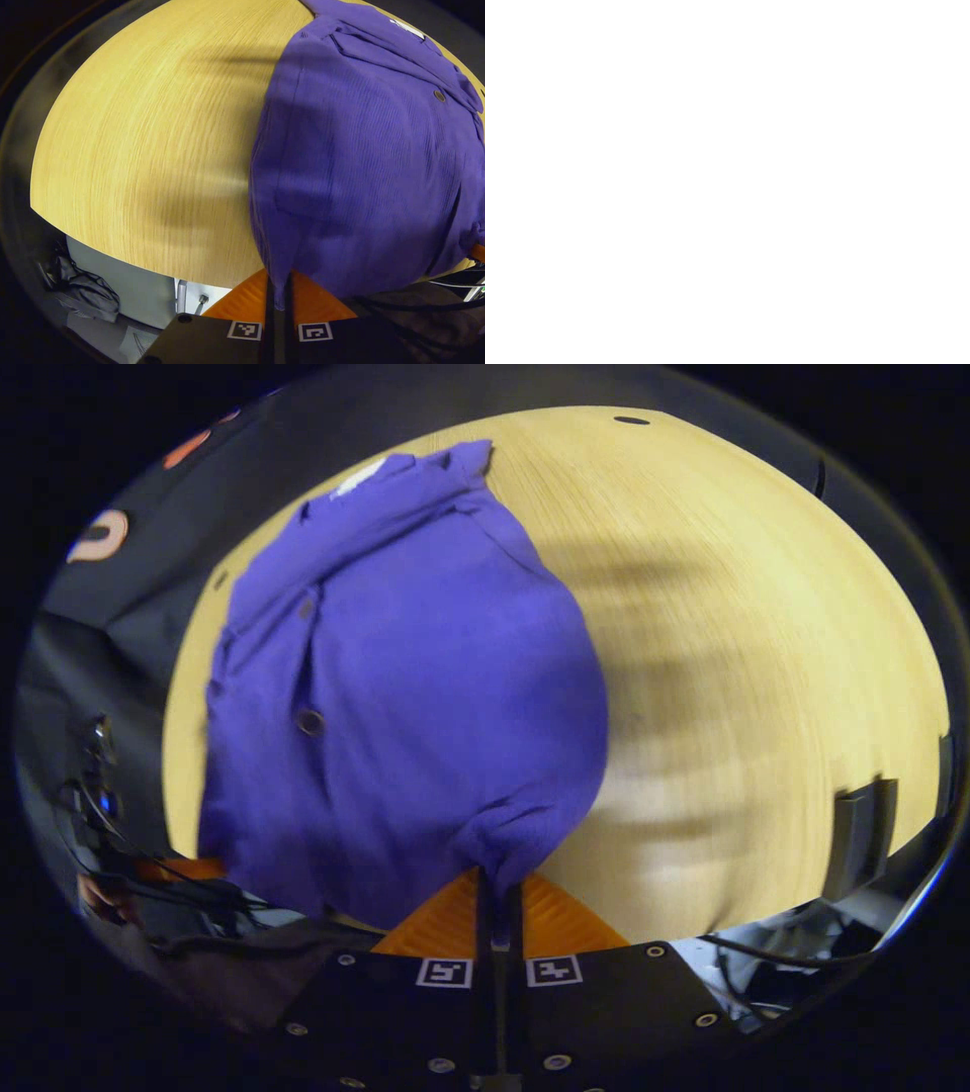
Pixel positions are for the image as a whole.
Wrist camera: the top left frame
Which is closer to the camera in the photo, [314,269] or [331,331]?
[331,331]

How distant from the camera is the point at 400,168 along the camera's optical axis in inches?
4.93

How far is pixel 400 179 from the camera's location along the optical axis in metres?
0.13

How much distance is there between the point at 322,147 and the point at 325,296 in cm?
12.2

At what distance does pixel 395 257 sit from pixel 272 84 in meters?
0.22

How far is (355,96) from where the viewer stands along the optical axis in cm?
13.2

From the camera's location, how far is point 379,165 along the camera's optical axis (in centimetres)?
12.8

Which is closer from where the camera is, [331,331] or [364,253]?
[331,331]

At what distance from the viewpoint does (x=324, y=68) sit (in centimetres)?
13.7

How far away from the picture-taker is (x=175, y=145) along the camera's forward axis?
15.6 centimetres

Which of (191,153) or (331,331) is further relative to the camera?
(191,153)

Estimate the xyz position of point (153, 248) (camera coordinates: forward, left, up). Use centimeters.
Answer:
(15.7, 8.8, -6.8)

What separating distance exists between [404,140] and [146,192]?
0.805 ft

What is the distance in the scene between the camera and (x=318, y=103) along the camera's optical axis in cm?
13.7

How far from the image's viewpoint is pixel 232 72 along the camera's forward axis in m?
0.15

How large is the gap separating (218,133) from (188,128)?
2.9cm

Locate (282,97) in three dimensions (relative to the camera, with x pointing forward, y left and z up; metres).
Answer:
(0.144, -0.031, 0.083)
